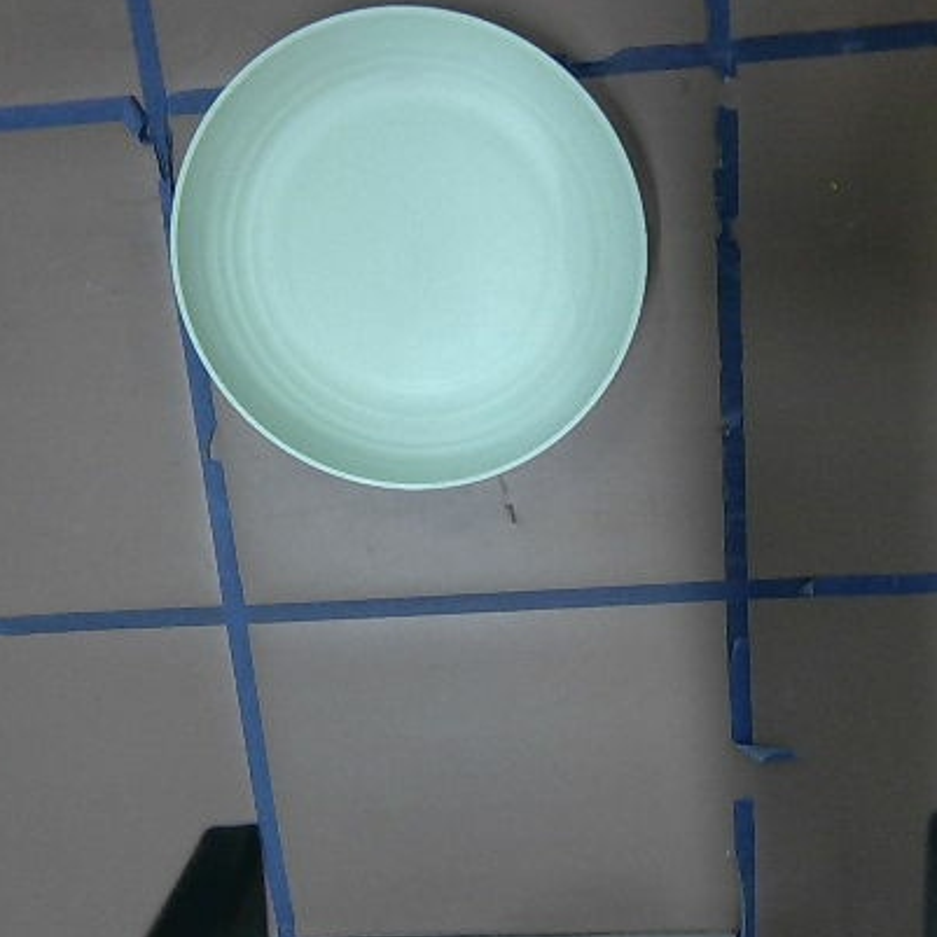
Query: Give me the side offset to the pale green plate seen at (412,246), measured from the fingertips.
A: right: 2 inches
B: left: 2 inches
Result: B: left: 2 inches
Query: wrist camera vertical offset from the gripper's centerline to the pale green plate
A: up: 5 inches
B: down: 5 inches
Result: A: up: 5 inches
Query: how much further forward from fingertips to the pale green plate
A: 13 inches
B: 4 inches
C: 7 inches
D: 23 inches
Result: A: 13 inches
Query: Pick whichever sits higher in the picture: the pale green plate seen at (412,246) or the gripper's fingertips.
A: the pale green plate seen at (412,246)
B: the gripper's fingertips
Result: A: the pale green plate seen at (412,246)
